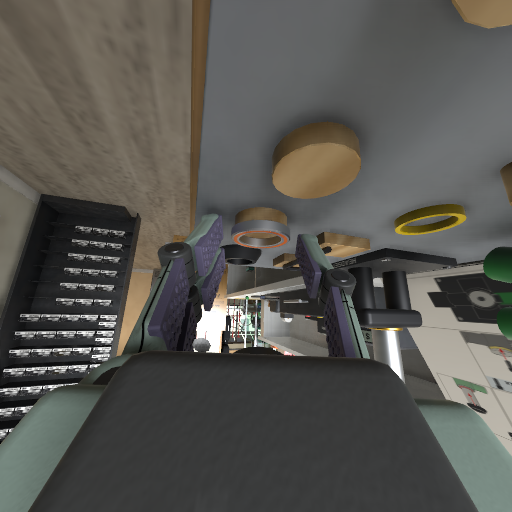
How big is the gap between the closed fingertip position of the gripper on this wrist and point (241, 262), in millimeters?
110

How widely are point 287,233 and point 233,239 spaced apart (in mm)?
38

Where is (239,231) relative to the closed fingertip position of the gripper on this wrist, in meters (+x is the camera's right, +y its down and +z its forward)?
(-0.013, -0.016, -0.006)

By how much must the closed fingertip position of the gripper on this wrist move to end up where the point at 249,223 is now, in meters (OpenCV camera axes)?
(-0.007, -0.020, -0.009)

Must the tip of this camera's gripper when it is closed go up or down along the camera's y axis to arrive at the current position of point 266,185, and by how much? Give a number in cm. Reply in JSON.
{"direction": "up", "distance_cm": 3.7}

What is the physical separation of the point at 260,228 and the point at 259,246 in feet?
0.118

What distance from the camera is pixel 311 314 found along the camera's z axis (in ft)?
2.207

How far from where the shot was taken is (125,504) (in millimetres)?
13

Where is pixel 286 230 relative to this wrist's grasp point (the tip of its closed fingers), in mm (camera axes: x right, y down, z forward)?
(17, -17, -3)

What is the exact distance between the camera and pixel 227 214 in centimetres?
13.9

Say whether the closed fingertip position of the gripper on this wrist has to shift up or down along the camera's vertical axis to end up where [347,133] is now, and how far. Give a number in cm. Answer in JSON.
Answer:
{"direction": "up", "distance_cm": 4.2}

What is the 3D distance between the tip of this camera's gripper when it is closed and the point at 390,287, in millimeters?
227

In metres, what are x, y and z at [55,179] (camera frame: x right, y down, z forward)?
(-1.440, -0.549, 1.427)

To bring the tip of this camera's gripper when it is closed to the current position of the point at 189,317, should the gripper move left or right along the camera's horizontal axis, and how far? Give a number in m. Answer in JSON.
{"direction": "left", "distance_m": 0.033}

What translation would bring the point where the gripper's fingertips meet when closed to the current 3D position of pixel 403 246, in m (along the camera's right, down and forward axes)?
(0.144, -0.009, 0.064)

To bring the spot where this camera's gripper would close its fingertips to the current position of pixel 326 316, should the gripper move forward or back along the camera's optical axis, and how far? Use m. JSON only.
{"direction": "back", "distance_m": 0.042}

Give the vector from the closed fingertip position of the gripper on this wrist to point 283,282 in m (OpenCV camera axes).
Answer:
(0.105, 0.104, 0.647)

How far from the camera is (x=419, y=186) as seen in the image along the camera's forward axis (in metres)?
0.101

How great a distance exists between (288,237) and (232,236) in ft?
0.125

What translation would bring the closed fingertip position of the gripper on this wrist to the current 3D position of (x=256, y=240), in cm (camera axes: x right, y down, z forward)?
(-0.2, -1.2, 2.4)
